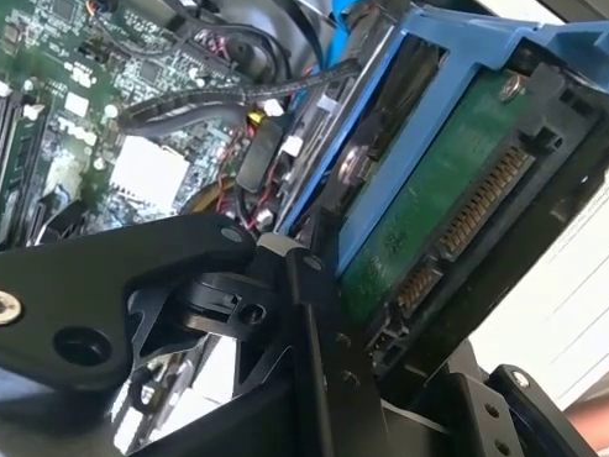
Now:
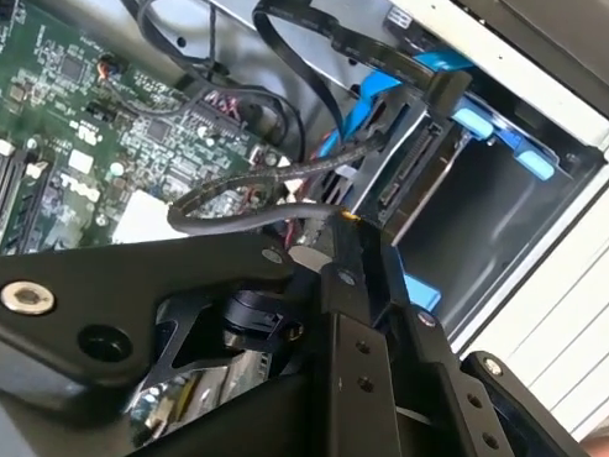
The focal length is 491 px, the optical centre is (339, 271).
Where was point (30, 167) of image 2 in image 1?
[27, 108]
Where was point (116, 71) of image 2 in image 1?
[105, 8]
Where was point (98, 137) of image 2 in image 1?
[92, 79]
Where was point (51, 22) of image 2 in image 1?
out of view
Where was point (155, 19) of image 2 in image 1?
out of view
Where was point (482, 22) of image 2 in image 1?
out of view
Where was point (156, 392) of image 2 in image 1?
hidden
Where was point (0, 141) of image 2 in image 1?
out of view
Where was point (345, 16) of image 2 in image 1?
out of view
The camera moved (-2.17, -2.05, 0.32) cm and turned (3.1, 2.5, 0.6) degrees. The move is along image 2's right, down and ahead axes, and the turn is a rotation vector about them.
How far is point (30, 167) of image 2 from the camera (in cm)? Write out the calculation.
In image 1: (27, 108)
Lens distortion: small
Without the rotation = (27, 108) rotated by (-3.1, -2.5, -0.6) degrees = (0, 136)
Parallax in y = 136 − 167 = -31 px
Pixels from centre = 136 − 271 = -135 px
Depth = (focal length × move down − pixels from centre × move ahead) / parallax = (491 × (-2.05) − (-135) × 0.32) / (-31) = (-1006.55 − (-43.2)) / (-31) = -963.35 / (-31) = 31.1 cm
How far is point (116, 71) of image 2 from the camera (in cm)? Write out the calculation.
In image 1: (105, 8)
Lens distortion: small
Without the rotation = (105, 8) rotated by (-3.1, -2.5, -0.6) degrees = (82, 39)
Parallax in x = 82 − 116 = -34 px
Pixels from centre = 82 − 339 = -257 px
Depth = (focal length × move right − pixels from centre × move ahead) / parallax = (491 × (-2.17) − (-257) × 0.32) / (-34) = (-1065.47 − (-82.24)) / (-34) = -983.23 / (-34) = 28.9 cm
